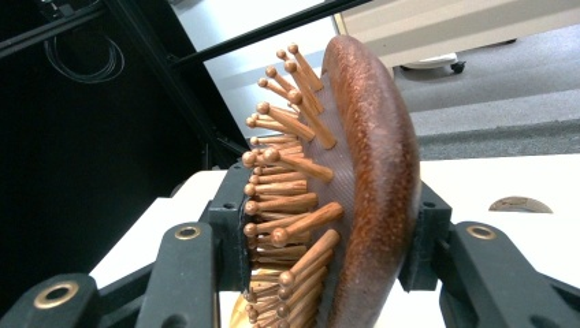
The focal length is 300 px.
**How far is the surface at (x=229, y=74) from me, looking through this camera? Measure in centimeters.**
158.3 cm

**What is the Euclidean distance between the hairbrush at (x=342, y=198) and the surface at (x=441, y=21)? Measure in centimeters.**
127.1 cm

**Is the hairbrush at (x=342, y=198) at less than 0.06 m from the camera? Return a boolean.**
False

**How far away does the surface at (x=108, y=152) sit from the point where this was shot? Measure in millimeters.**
1267 mm

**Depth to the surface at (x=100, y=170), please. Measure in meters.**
1.245 m

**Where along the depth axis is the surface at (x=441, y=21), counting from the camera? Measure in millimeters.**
1088 mm

